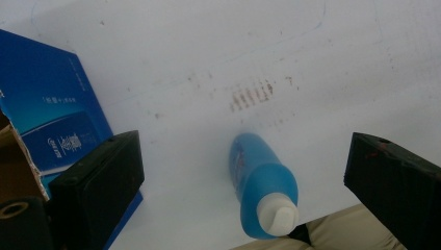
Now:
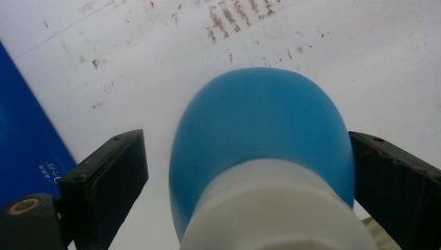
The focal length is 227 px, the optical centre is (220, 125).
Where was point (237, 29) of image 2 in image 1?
[247, 106]
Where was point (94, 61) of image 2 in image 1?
[156, 115]
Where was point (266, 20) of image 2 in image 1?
[264, 103]
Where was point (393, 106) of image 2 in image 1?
[329, 157]
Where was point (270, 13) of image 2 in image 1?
[267, 99]
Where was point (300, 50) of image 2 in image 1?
[281, 121]
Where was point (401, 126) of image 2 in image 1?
[333, 168]
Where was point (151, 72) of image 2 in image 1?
[192, 125]
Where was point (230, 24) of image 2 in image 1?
[243, 103]
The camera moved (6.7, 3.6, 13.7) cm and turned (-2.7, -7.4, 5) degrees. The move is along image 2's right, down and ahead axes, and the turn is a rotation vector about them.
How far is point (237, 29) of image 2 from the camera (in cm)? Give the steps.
In image 1: (247, 106)
Lens distortion: small
Corrected for the turn = (247, 106) rotated by (2.7, 7.4, -5) degrees = (275, 91)
Disparity in y = 91 − 29 = 62 px
Pixels from centre = 91 − 125 = -34 px
Depth = (focal length × move down − pixels from centre × move ahead) / disparity = (227 × 3.6 − (-34) × 13.7) / 62 = (817.2 − (-465.8)) / 62 = 1283 / 62 = 20.7 cm
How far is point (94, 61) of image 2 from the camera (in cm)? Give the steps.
In image 1: (156, 115)
Lens distortion: small
Corrected for the turn = (156, 115) rotated by (2.7, 7.4, -5) degrees = (185, 109)
Disparity in x = 185 − 94 = 91 px
Pixels from centre = 185 − 220 = -35 px
Depth = (focal length × move right − pixels from centre × move ahead) / disparity = (227 × 6.7 − (-35) × 13.7) / 91 = (1520.9 − (-479.5)) / 91 = 2000.4 / 91 = 22.0 cm
